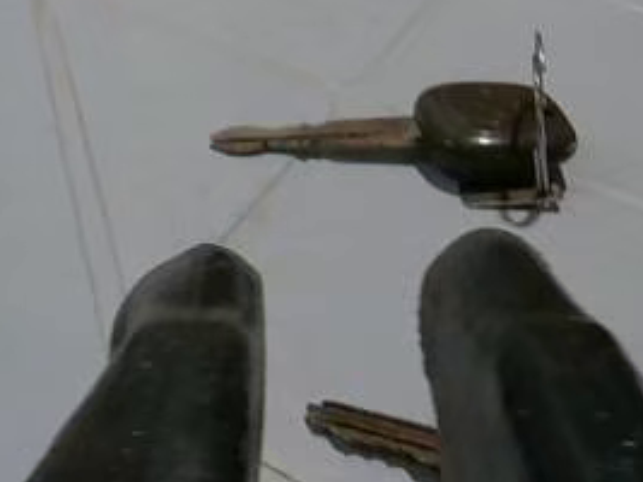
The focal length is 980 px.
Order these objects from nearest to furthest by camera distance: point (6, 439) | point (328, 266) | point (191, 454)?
point (191, 454)
point (6, 439)
point (328, 266)

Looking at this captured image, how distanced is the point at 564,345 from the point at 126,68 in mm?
175

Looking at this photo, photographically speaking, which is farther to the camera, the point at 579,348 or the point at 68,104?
the point at 68,104

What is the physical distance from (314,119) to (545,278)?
0.13 m

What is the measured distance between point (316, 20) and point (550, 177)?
8.8cm

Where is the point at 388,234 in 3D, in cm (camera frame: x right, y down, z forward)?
(1.3, -0.1, 18.9)

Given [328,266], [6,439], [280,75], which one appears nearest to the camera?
[6,439]

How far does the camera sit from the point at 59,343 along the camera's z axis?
0.15 m

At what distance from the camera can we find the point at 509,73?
25.1 cm

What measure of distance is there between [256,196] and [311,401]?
0.06 m

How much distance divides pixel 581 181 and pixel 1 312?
0.411 feet

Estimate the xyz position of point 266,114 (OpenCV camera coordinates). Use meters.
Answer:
(-0.013, -0.029, 0.220)

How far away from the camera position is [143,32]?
0.811 feet

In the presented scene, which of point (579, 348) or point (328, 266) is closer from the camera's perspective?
point (579, 348)

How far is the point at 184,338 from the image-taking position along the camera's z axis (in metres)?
0.07

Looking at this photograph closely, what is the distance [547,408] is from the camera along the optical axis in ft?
0.23

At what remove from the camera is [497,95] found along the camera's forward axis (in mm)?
212

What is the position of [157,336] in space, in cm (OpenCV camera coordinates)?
(-1.3, 0.7, 7.5)

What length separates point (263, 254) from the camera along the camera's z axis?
17.9 centimetres

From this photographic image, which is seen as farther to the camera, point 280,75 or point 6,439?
point 280,75

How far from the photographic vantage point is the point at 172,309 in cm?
8.1

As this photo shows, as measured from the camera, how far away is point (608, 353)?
7.4cm
